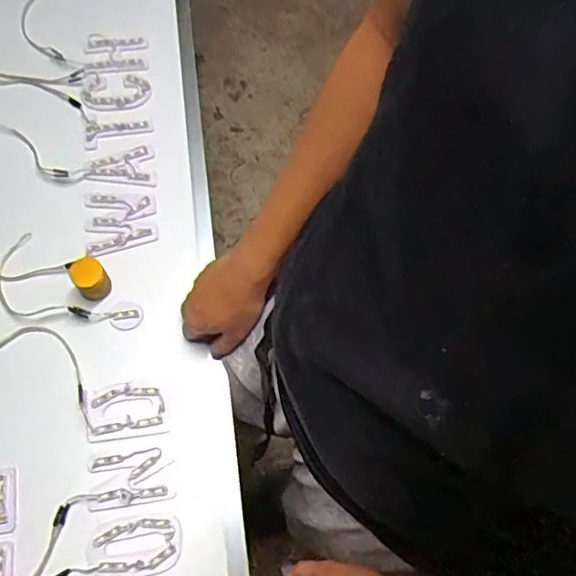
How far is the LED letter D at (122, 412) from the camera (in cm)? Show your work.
Edges: (85, 414), (167, 414)
Actual span ~ 8.2 cm
Span in the image = 167 - 85 = 82 px
Focal length ~ 570 px
Depth = focal length * actual span / span in the image = 570 * 8.2 / 82 = 57.0 cm
